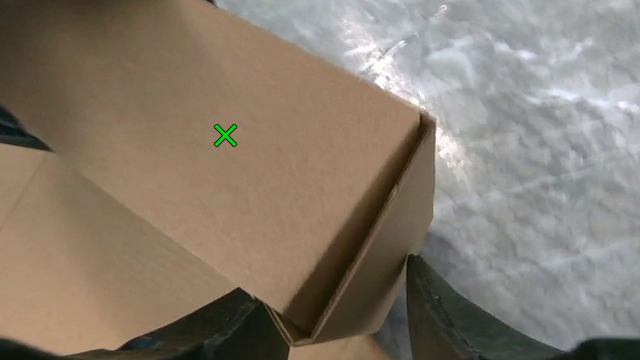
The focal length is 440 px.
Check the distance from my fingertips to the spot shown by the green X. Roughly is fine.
73 millimetres

